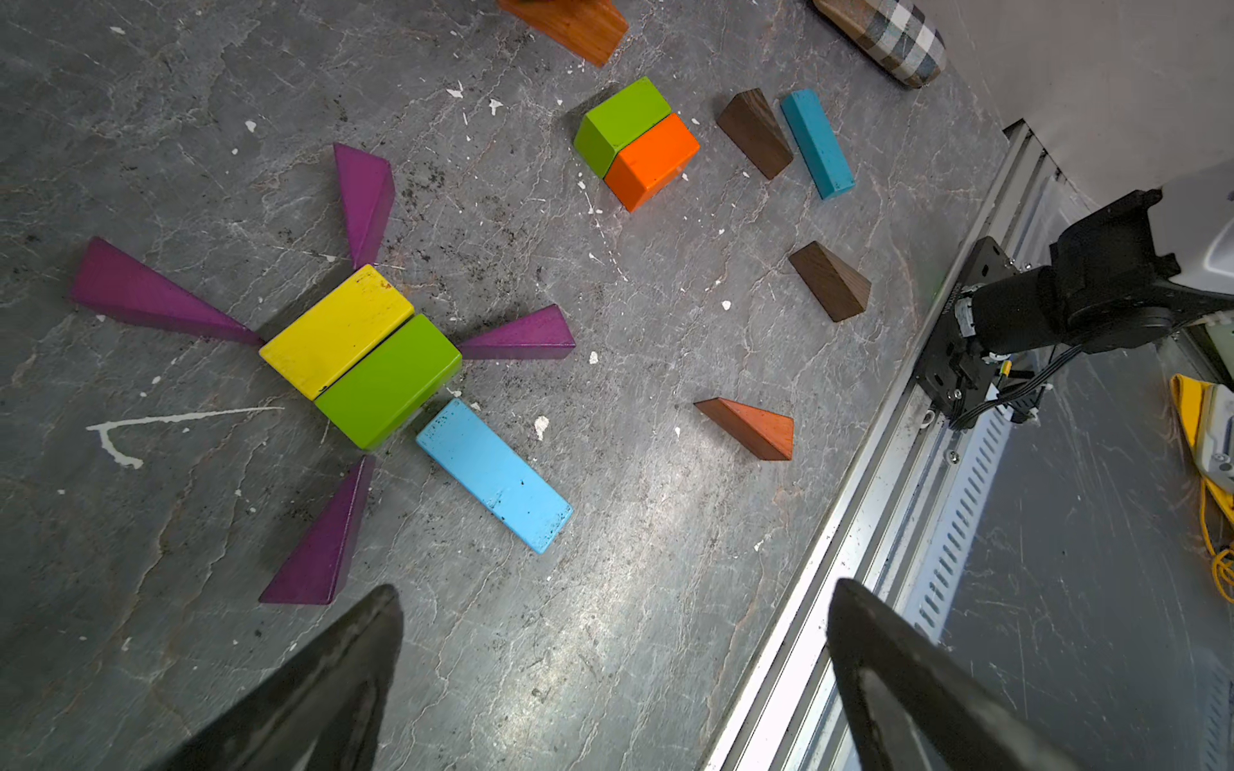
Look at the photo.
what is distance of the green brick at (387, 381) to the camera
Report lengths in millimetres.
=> The camera is 201mm from the green brick at (387, 381).
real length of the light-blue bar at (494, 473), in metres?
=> My estimate is 0.086m.
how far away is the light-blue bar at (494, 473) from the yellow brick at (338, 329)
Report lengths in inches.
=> It's about 3.8in.
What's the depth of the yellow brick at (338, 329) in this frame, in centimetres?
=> Roughly 19.8cm from the viewpoint.
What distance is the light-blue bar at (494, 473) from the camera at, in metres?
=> Looks like 0.224m.
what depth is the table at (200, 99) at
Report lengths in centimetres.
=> 22.1cm or so.
